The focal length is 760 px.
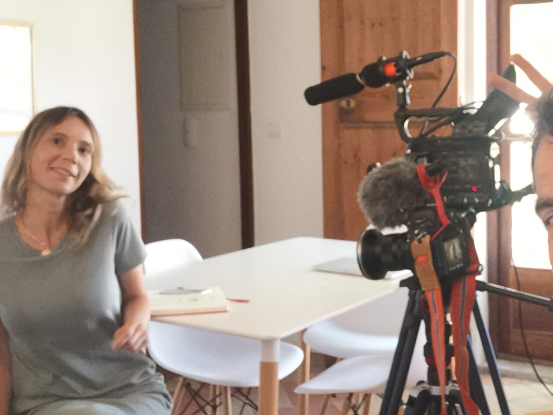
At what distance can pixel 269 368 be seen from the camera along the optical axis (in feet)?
6.59

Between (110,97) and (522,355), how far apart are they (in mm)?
2460

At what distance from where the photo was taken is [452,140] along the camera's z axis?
1233 millimetres

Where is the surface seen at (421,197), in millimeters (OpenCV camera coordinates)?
(248, -17, 1289)

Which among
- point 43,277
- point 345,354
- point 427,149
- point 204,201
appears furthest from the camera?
point 204,201

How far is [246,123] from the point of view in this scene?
4381 millimetres

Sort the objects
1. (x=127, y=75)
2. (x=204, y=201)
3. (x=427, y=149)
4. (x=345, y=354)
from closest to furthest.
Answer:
(x=427, y=149), (x=345, y=354), (x=127, y=75), (x=204, y=201)

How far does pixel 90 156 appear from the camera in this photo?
2.23 meters

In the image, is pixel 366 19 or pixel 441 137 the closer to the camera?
pixel 441 137

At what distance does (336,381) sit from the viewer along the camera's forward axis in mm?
2403

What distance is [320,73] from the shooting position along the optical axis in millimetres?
4083

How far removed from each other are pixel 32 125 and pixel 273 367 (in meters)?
0.95

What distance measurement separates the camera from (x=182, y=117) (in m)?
4.66

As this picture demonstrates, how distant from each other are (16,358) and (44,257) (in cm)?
27

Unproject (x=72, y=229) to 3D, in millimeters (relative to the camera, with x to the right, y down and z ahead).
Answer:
(-554, 58, 2175)

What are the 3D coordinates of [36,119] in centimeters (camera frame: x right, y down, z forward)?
(-66, -25, 221)

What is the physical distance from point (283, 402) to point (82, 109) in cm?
159

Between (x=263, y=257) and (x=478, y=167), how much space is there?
1721mm

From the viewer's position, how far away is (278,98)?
4.27 meters

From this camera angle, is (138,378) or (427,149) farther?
(138,378)

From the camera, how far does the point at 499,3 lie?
381cm

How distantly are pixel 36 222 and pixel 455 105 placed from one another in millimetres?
2227

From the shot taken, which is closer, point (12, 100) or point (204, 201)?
point (12, 100)
